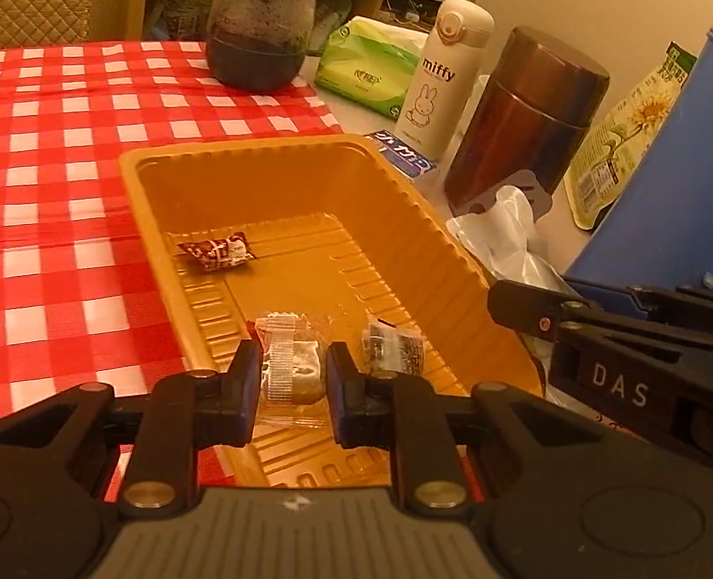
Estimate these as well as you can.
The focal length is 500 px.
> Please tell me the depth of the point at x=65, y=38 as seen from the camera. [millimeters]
about 922 mm
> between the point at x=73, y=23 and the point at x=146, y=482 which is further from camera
the point at x=73, y=23
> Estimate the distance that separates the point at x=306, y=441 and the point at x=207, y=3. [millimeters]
about 1353 mm
